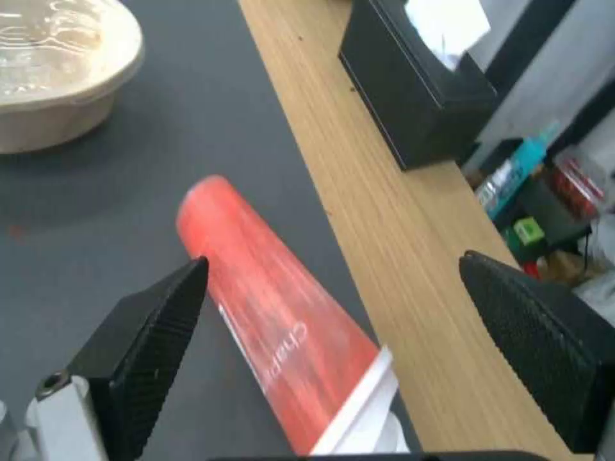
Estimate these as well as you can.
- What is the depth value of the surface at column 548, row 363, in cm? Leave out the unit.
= 8
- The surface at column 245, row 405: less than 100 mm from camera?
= No.
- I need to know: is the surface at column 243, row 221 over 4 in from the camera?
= Yes.
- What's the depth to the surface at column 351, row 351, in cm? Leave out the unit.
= 21
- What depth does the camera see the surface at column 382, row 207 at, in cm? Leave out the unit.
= 40
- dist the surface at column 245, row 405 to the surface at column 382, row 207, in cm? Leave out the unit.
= 24
